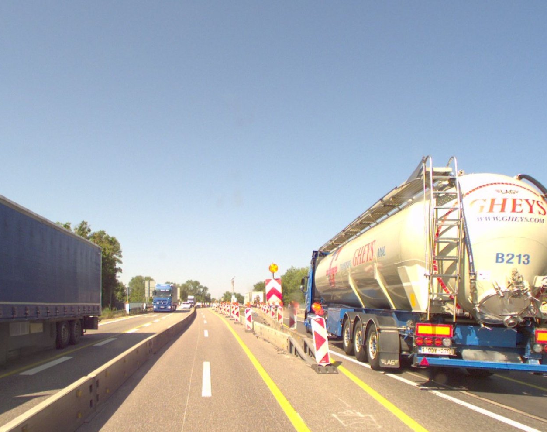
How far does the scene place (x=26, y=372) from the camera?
8.27 meters

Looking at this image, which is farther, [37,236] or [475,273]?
[37,236]

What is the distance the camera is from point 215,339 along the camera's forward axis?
16636 millimetres

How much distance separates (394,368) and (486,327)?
5.58ft

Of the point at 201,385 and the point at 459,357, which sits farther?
the point at 201,385

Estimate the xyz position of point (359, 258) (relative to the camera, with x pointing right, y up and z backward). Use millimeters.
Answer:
(2090, -1112, -11162)

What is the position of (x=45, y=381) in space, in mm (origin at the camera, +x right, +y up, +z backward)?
(-4469, -3142, -7332)

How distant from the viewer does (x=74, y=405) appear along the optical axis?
4.44 m

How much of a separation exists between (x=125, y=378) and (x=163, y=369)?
1505 millimetres

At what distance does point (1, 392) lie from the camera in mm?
6209

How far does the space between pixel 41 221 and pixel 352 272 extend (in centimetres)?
877

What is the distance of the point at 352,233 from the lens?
14470 mm

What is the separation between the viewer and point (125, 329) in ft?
74.7

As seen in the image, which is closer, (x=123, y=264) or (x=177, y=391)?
(x=177, y=391)

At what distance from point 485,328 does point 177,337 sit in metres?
12.7

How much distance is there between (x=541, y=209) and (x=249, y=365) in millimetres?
6218

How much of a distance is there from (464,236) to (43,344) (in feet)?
34.7

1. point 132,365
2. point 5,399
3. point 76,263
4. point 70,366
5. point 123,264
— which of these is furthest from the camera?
point 123,264

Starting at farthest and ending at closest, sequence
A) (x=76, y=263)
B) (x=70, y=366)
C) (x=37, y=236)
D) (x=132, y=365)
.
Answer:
(x=76, y=263), (x=37, y=236), (x=70, y=366), (x=132, y=365)

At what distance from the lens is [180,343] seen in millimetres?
14897

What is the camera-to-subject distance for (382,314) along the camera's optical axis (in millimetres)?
10775

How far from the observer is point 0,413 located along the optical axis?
198 inches

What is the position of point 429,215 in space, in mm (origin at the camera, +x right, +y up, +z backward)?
(2409, -61, -7299)
